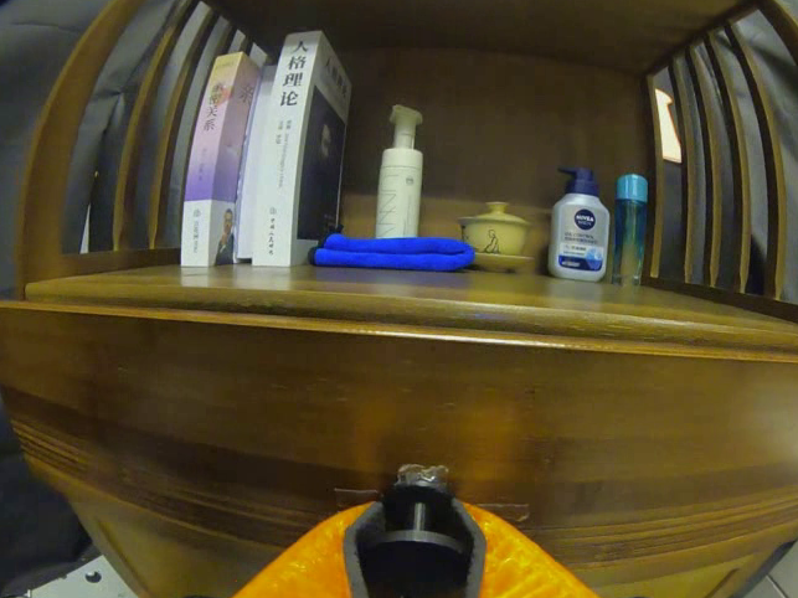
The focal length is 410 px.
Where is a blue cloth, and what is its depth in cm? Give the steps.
Pixel: (418, 254)
Edge pixels: (314, 249), (473, 256)
Apparent size = √((473 - 314)² + (256 - 249)²) = 159 px
True size ≈ 13.4 cm
Depth = focal length · true size / apparent size = 410 · 13.4 / 159 = 34.6 cm
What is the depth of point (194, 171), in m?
0.271
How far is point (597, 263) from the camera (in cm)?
39.5
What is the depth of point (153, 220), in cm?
29.3
